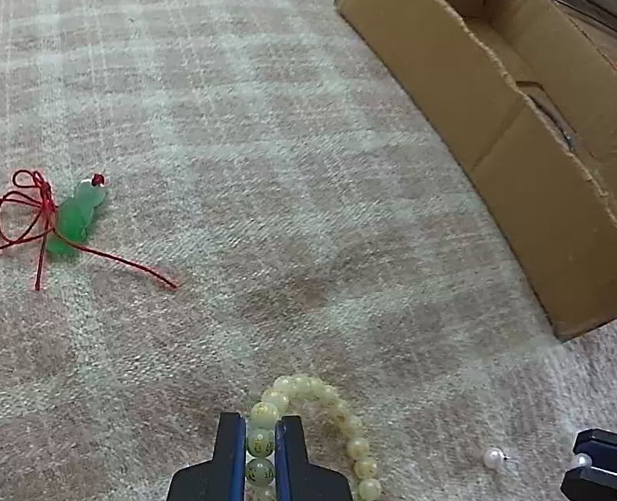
> Could you check which is nearer to the camera, pixel [32, 136] or pixel [194, 468]? Tell me briefly.
Closer: pixel [194, 468]
> Depth-wise, which is further back, pixel [345, 382] or pixel [397, 51]? Answer in a sentence.
Pixel [397, 51] is the farther one.
> Checking: how far is pixel [243, 381] from my camera right now in millimeters? Tell me briefly.
Roughly 152 mm from the viewpoint.
> Range to pixel [199, 219] in millimeters? Tell me briefly.
176 mm.
> From where this photo was taken, how far away is pixel [153, 197] in millimeters? Answer in a sentence.
It's about 174 mm away.
> Taking depth into account, what's the distance between pixel [32, 136] and pixel [153, 197] in millimeters? Tell me briefly.
Close to 61 mm.
